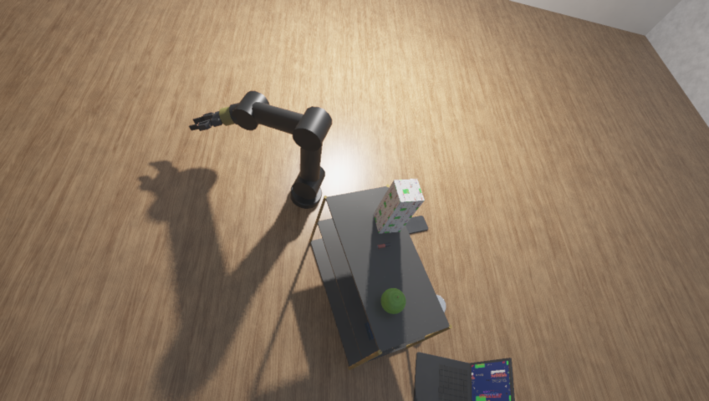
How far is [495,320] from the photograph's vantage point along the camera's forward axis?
1497 mm

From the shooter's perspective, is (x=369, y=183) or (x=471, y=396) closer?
(x=471, y=396)

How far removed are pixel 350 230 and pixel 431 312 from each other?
1.111ft

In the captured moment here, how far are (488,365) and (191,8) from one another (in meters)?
2.26

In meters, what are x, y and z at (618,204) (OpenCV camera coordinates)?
(1.481, 0.021, 2.048)

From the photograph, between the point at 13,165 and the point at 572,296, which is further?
the point at 572,296

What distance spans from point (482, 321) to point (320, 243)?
0.73 m

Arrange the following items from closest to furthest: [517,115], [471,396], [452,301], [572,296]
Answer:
[471,396], [452,301], [572,296], [517,115]

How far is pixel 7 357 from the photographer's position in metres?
1.06

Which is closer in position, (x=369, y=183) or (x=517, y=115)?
(x=369, y=183)

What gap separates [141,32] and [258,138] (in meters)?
0.85

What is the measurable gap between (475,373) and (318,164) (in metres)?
0.95

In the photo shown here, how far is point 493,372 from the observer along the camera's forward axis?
4.113 ft

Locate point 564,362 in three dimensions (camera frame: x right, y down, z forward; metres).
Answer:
(0.850, 0.658, 1.475)

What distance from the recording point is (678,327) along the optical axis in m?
1.71

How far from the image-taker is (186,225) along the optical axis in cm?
138.5

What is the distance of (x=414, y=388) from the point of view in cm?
128.1

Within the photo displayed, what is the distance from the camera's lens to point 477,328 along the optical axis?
4.788 feet

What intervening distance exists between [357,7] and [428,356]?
2.15 metres

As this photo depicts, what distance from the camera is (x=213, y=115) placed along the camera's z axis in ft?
4.61

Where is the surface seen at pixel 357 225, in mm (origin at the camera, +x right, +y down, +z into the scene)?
(9, 81, 1157)

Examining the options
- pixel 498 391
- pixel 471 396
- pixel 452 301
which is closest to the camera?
pixel 498 391

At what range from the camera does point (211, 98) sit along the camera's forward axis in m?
1.73
